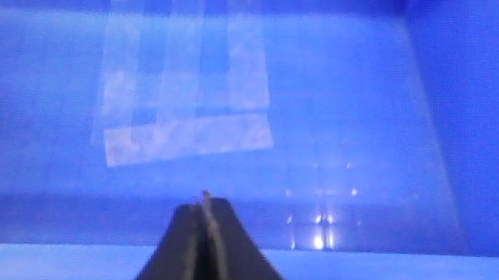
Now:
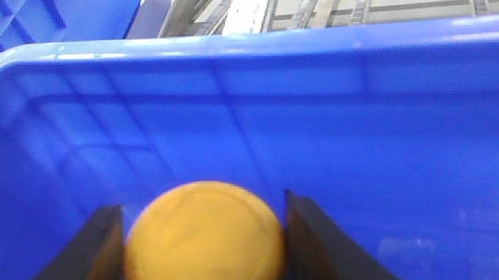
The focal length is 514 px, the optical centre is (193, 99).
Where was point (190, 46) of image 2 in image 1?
out of view
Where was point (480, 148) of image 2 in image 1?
out of view
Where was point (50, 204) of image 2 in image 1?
out of view
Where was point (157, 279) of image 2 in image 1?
out of view
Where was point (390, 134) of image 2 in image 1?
out of view
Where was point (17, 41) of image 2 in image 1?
out of view
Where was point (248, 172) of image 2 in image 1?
out of view
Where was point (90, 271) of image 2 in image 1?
on the gripper
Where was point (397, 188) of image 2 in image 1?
out of view
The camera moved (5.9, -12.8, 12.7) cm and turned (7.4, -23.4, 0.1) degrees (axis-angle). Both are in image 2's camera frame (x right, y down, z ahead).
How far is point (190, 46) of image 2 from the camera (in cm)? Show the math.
Same point in image 1: out of view, so can't triangulate
Depth by eye ≈ 25.2 cm
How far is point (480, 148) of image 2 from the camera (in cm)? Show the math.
Same point in image 1: out of view, so can't triangulate
Depth by eye ≈ 24.4 cm
